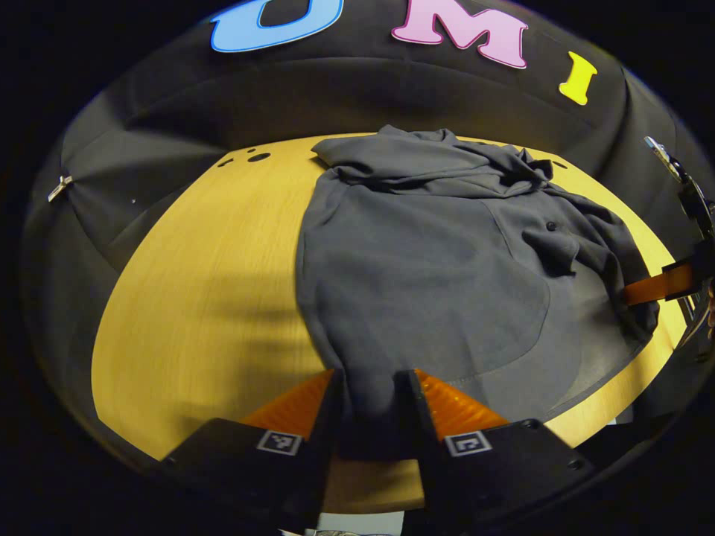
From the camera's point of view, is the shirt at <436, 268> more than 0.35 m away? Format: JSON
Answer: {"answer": false}
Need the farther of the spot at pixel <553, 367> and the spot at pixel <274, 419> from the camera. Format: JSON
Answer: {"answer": "spot at pixel <553, 367>"}
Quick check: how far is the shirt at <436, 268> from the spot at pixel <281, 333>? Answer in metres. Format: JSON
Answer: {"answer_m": 0.138}
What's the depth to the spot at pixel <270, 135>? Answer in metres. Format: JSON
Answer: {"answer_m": 0.508}
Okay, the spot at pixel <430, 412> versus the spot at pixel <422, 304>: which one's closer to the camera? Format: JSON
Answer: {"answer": "spot at pixel <430, 412>"}
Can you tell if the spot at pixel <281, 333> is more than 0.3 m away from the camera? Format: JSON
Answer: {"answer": false}
